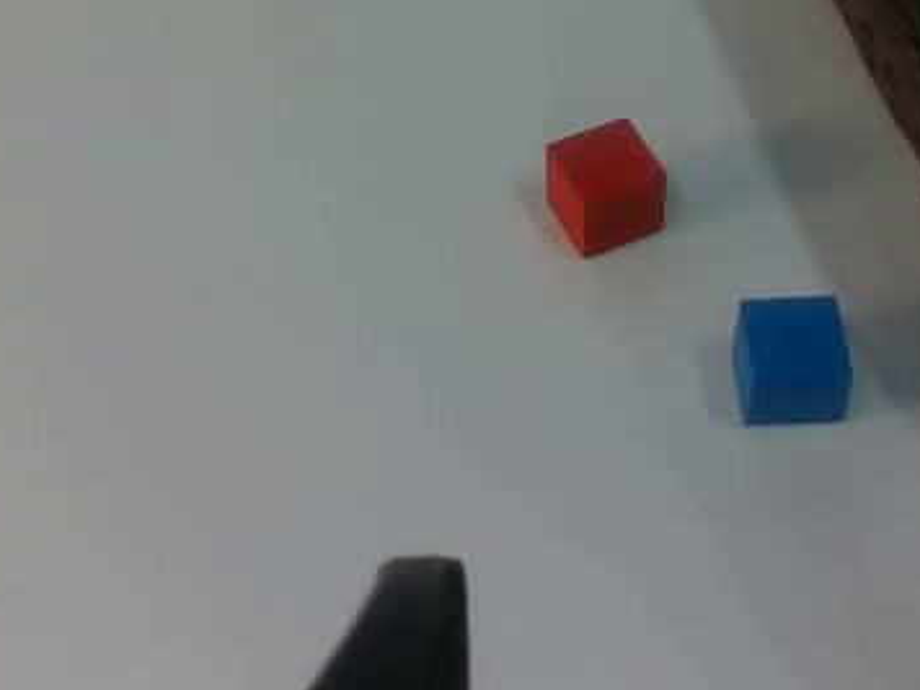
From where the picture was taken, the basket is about 0.470m away.
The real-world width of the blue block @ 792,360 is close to 0.034m.
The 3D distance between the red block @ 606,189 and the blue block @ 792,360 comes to 0.083m.
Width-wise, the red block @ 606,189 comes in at 0.041m.
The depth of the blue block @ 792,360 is 0.451m.
